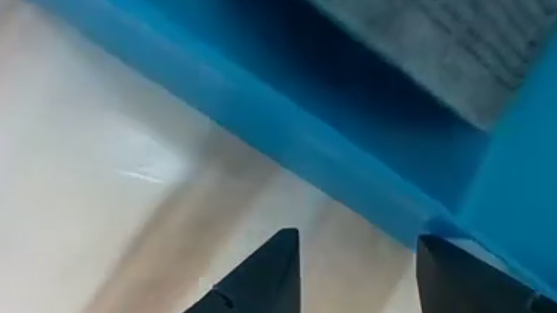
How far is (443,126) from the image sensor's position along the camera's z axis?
0.16m

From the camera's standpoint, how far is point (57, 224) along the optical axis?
120 millimetres

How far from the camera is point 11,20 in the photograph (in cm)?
11.4

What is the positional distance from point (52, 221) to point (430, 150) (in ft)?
0.37

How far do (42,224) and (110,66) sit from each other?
0.04 metres

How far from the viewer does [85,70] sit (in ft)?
0.40

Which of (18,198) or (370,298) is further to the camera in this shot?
(370,298)

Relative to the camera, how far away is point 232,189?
138mm

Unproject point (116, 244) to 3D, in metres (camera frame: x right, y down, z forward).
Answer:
(-0.041, 0.022, 0.126)

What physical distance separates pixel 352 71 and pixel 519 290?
0.294ft

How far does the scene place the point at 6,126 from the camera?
0.376 ft

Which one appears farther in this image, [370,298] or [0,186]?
[370,298]

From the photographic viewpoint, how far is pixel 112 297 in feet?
0.41

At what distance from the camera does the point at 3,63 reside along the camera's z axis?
0.11 metres

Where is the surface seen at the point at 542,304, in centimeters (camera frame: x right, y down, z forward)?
(3.9, 2.2, 6.8)

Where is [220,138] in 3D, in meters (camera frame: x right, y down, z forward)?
(-0.016, -0.005, 0.135)

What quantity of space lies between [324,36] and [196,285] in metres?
0.08

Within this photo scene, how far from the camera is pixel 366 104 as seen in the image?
0.492ft

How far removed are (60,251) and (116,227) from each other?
1.4 cm

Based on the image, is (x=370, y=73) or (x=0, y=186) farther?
(x=370, y=73)

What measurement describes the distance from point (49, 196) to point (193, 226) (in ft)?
0.12
